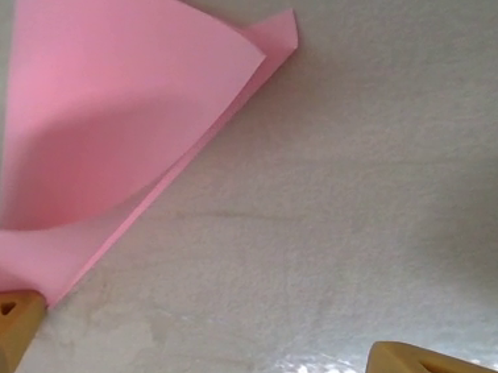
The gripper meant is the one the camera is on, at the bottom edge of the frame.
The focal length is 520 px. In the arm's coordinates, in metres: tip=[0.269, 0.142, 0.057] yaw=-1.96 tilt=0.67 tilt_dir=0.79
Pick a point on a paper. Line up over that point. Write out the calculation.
Paper: at (127, 77)
Where the gripper would land: (299, 279)
Gap right in the image: about -0.052 m
Gap up in the image: about 0.049 m
Image right, in the arm's axes = (cos(yaw), sin(yaw)) = (cos(-1.96), sin(-1.96)) = (-0.379, -0.925)
Image up, in the arm's axes = (-sin(yaw), cos(yaw)) = (0.925, -0.379)
Move = gap right * image right + gap up * image up = -0.052 * (-0.379, -0.925) + 0.049 * (0.925, -0.379) = (0.065, 0.030) m
New position = tip + move = (0.269, 0.142) + (0.065, 0.030) = (0.334, 0.172) m
Length of the move = sqrt(0.065^2 + 0.030^2) = 0.072 m
Lined up to begin with (within 0.02 m)? 0.072 >= 0.02, so no
